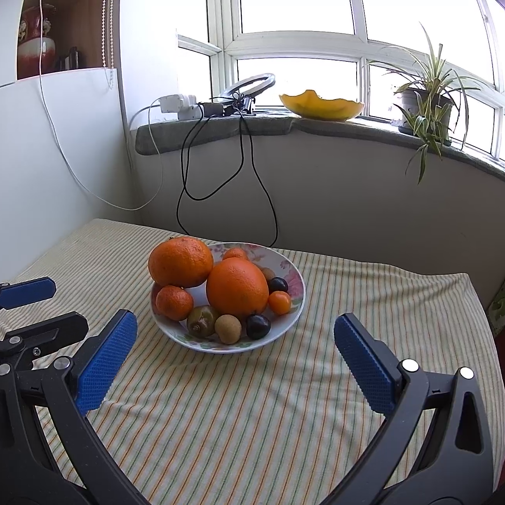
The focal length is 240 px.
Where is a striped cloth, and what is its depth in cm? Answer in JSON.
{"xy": [271, 408], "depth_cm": 17.2}
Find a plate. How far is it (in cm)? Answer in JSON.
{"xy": [294, 311], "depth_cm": 23.4}
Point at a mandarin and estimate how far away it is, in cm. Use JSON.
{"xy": [174, 302], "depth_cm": 22.3}
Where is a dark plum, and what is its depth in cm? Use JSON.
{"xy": [258, 326], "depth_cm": 21.0}
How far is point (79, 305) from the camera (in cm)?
29.0
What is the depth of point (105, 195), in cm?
57.4
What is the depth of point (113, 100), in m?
0.506
